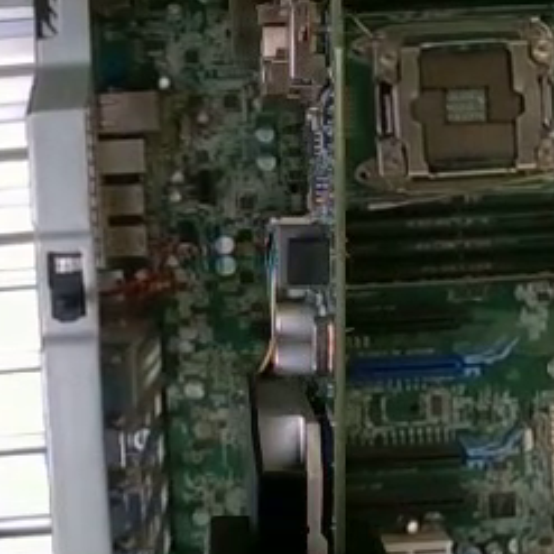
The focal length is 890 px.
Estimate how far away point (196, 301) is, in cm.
39.9
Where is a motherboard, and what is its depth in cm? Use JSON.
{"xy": [539, 214], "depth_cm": 39.6}
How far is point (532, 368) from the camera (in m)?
0.401
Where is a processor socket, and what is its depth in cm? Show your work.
Position in the image: (465, 86)
Opposite edges: (464, 23), (464, 182)
Size in the image = 182 - 23 = 159 px
True size ≈ 7.1 cm
Distance from the camera = focal length · true size / size in the image = 890 · 7.1 / 159 = 39.7 cm
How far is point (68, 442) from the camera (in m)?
0.251
